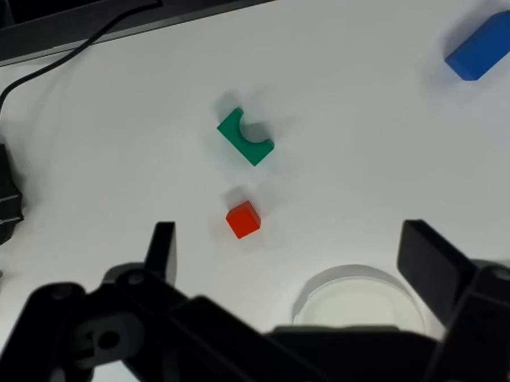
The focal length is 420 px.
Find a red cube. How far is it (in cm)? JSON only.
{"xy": [243, 220], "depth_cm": 47.4}
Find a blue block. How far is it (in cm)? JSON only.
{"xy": [488, 45], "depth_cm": 38.8}
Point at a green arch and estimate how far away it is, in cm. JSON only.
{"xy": [240, 142], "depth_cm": 45.4}
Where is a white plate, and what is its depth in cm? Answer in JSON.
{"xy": [359, 305], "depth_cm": 49.9}
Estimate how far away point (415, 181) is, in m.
0.45
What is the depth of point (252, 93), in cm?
46.1
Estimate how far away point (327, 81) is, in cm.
44.3
